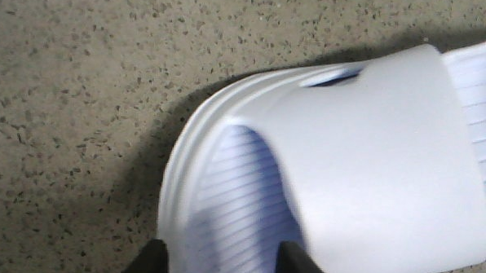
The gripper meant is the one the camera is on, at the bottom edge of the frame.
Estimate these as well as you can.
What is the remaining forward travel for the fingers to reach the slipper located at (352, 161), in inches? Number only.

1.4

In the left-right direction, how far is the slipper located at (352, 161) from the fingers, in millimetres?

right by 46

